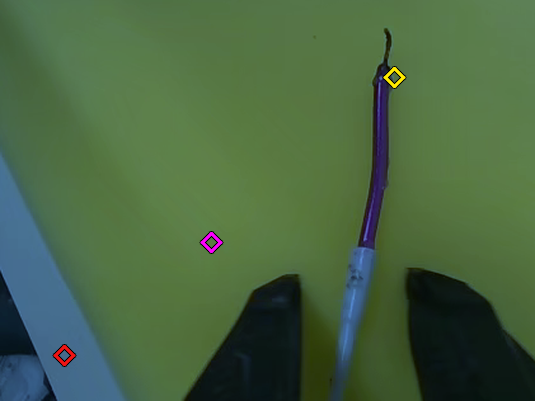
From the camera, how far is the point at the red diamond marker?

11.7 cm

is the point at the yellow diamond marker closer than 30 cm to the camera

yes

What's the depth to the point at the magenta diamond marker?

11.5 cm

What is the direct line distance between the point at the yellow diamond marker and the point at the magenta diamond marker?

6.1 cm

